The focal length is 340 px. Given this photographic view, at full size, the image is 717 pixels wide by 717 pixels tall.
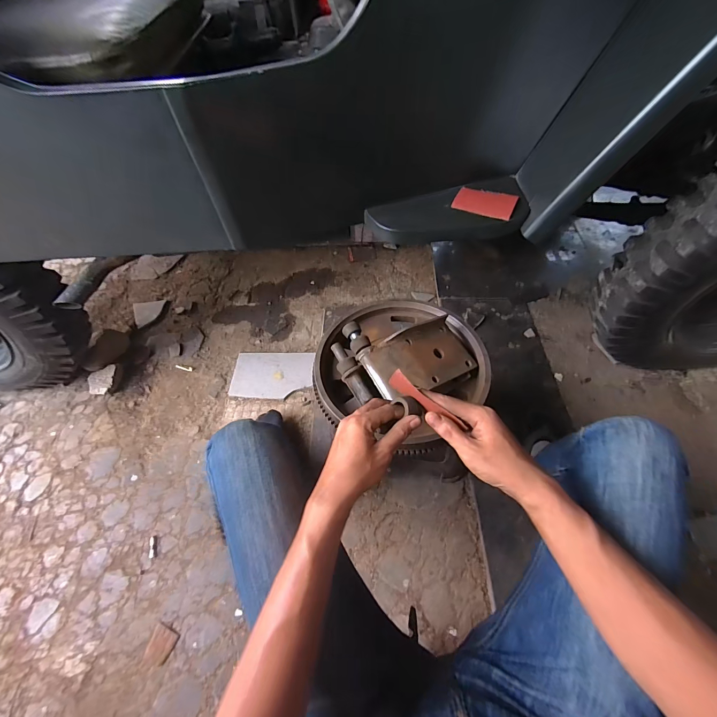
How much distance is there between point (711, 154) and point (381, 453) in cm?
121.1

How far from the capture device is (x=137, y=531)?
0.798 metres

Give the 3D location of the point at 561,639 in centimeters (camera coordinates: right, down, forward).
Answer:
(20.9, 29.0, 34.6)

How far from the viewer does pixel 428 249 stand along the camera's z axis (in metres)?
1.374

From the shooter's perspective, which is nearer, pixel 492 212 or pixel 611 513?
pixel 611 513

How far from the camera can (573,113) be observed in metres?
0.539

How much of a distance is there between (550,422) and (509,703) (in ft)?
2.113

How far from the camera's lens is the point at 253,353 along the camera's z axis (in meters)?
1.082

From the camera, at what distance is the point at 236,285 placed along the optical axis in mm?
1313

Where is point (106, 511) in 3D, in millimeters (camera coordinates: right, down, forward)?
(-626, 380, 835)

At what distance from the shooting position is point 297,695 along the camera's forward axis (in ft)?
0.896

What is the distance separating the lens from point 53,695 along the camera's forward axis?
0.635 meters

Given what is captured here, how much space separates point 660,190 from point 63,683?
1873mm

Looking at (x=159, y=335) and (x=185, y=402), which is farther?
(x=159, y=335)

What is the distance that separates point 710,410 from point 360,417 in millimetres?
1116

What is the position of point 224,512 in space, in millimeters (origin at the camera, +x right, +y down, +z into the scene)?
(-148, 172, 374)

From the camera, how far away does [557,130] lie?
568mm

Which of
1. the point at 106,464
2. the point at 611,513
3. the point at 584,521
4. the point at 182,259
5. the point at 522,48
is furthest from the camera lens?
the point at 182,259

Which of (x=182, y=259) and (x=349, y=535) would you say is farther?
(x=182, y=259)

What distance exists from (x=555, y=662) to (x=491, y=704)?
7.7 centimetres

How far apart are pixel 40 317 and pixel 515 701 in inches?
44.45

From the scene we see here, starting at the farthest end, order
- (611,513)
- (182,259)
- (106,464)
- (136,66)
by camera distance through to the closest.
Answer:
(182,259) > (106,464) > (136,66) > (611,513)

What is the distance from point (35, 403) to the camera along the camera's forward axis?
1037mm
